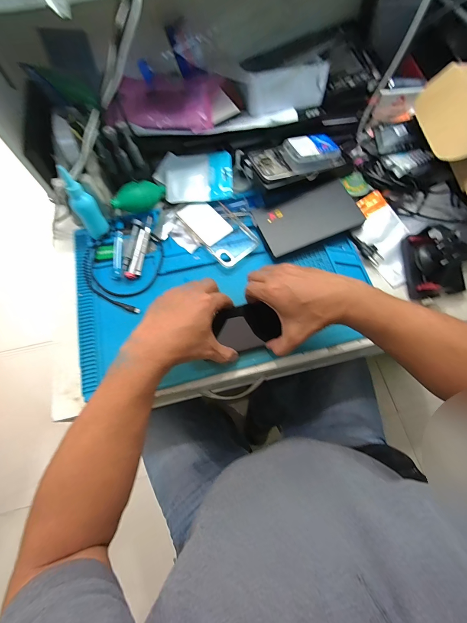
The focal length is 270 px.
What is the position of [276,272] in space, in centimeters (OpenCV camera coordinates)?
(5.7, -5.2, 36.6)

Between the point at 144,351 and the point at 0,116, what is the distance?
0.415 m

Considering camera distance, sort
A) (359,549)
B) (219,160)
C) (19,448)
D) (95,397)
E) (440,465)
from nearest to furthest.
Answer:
1. (359,549)
2. (95,397)
3. (219,160)
4. (440,465)
5. (19,448)

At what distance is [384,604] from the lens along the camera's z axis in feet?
0.576

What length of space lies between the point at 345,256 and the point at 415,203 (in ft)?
0.592

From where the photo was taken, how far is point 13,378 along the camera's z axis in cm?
136.9

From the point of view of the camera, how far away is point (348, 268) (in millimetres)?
470

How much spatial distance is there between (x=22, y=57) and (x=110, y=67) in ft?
0.835

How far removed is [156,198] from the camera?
0.504 metres

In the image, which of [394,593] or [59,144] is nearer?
[394,593]

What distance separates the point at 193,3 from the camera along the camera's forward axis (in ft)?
1.483

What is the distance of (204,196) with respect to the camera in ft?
1.637

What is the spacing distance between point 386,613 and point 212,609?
119mm

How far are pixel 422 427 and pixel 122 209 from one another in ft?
4.037

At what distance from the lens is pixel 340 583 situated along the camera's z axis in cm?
19.5

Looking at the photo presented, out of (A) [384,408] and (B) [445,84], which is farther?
(A) [384,408]

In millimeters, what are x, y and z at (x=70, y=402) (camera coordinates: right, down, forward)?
(-236, 132, 397)

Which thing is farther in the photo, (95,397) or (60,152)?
(60,152)

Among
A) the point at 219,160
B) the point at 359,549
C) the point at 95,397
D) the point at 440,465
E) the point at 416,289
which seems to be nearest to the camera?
the point at 359,549

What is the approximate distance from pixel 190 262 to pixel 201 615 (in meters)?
0.411

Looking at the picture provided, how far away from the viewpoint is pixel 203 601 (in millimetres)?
209

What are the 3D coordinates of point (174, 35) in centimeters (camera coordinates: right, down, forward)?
(-9.8, -45.9, 45.5)

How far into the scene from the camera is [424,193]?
0.509 metres
